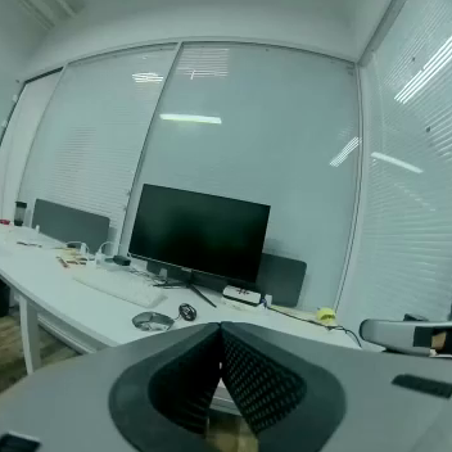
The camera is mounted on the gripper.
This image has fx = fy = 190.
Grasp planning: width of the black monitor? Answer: 342 millimeters
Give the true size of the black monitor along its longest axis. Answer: 605 millimeters
